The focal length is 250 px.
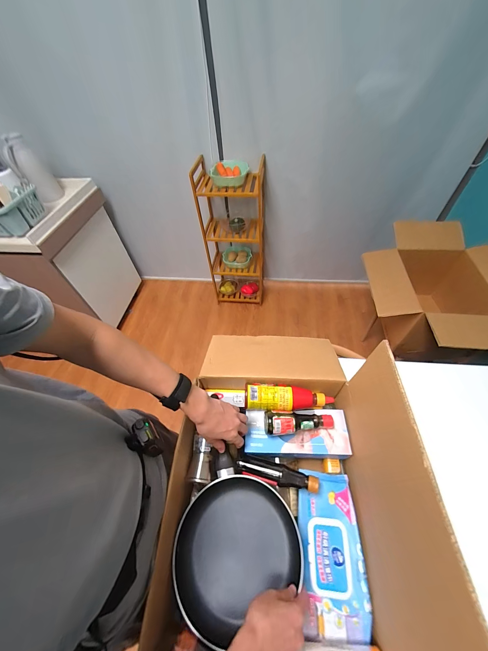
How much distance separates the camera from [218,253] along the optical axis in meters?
1.868

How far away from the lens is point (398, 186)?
1.548m

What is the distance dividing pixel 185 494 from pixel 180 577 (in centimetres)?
13.1

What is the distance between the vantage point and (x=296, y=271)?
219.2cm

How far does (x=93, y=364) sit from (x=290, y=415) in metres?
0.425

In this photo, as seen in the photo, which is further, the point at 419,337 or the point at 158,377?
the point at 419,337

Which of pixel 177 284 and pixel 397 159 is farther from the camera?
pixel 177 284

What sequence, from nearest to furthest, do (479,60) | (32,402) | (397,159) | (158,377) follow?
(32,402)
(158,377)
(479,60)
(397,159)

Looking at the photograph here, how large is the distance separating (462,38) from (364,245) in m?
1.100

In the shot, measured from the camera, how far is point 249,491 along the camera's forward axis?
0.560 m

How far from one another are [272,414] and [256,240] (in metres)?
1.227

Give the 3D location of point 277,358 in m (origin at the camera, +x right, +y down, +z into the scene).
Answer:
(0.094, 0.092, 0.682)

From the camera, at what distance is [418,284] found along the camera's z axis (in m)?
1.392

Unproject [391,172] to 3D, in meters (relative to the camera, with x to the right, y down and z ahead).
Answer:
(0.903, -0.937, 1.503)

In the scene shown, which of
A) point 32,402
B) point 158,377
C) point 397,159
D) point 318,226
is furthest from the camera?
point 318,226

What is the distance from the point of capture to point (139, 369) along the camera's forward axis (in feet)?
1.304

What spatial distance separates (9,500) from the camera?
19.9 cm

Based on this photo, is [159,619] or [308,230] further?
[308,230]

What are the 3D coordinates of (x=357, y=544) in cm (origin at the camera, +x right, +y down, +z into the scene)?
(22.9, 44.1, 49.3)

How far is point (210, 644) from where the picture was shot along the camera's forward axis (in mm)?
402

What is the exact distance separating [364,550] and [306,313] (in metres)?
1.669

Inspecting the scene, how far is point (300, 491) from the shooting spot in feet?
1.830

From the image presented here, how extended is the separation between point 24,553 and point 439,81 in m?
1.858
